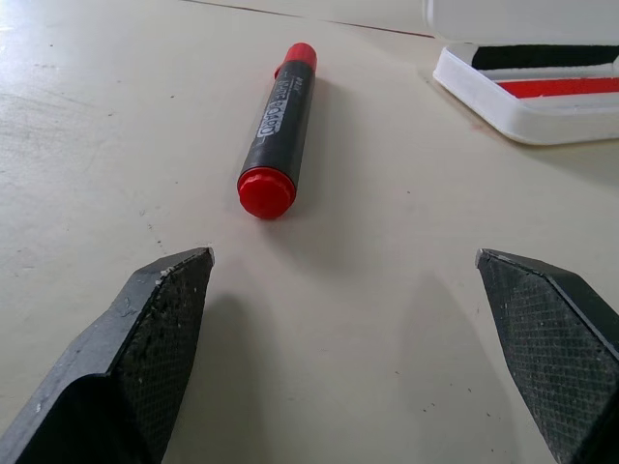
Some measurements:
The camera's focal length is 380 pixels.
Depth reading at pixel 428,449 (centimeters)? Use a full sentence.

The camera depth at pixel 428,449 is 8.4 centimetres.

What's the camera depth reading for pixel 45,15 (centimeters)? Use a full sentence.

The distance between the lens and pixel 45,15 is 22.5 centimetres.

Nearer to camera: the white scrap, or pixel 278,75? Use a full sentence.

No white scrap in view, so I can't say.

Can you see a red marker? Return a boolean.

true

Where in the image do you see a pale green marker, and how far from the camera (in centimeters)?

I'd need a view that shows the pale green marker, and this one doesn't.

